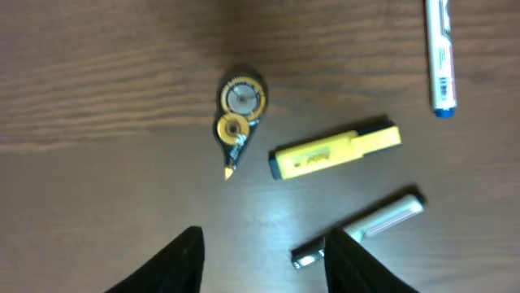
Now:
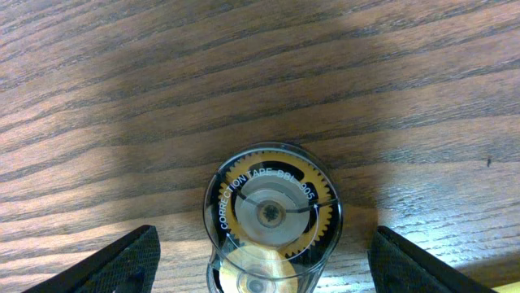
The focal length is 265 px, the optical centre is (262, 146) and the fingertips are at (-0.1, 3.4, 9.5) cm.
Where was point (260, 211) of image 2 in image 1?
[238, 98]
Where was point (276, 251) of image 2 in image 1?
[242, 115]
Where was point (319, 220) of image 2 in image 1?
[259, 104]
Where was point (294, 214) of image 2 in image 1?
[250, 99]
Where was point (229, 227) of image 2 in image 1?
[224, 104]
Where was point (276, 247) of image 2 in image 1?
[242, 114]
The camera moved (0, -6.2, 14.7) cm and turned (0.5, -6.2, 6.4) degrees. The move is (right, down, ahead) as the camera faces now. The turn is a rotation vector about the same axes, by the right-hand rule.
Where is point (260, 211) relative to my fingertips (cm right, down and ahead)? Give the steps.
Same point in image 1: (238, 98)
Lens distortion: small
Without the rotation = (238, 98) rotated by (-0.5, 6.2, -6.4) degrees = (262, 102)
Shift in y = 102 − 211 = -109 px
Pixels from centre = 102 − 146 = -44 px
Depth = (focal length × move down − pixels from centre × move ahead) / shift = (265 × (-6.2) − (-44) × 14.7) / (-109) = (-1643 − (-646.8)) / (-109) = -996.2 / (-109) = 9.1 cm
Right of the camera = (x − centre x) × depth / focal length = (260 − 262) × 9.1 / 265 = -0.1 cm
Down from the camera = (y − centre y) × depth / focal length = (211 − 146) × 9.1 / 265 = 2.2 cm
Offset = (right, down, depth) − fingertips = (-0.1, 2.2, 9.1) − (-0.1, 3.4, 9.5) = (0.0, -1.2, -0.4) cm
Between the fingers? maybe
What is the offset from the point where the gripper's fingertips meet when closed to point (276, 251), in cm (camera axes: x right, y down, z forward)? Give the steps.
Same point in image 1: (242, 115)
Lens distortion: small
Without the rotation = (242, 115) rotated by (-0.5, 6.2, -6.4) degrees = (267, 118)
Shift in y = 118 − 251 = -133 px
Pixels from centre = 118 − 146 = -28 px
Depth = (focal length × move down − pixels from centre × move ahead) / shift = (265 × (-6.2) − (-28) × 14.7) / (-133) = (-1643 − (-411.6)) / (-133) = -1231.4 / (-133) = 9.3 cm
Right of the camera = (x − centre x) × depth / focal length = (276 − 262) × 9.3 / 265 = 0.5 cm
Down from the camera = (y − centre y) × depth / focal length = (251 − 146) × 9.3 / 265 = 3.7 cm
Offset = (right, down, depth) − fingertips = (0.5, 3.7, 9.3) − (-0.1, 3.4, 9.5) = (0.6, 0.3, -0.2) cm
Between the fingers? yes
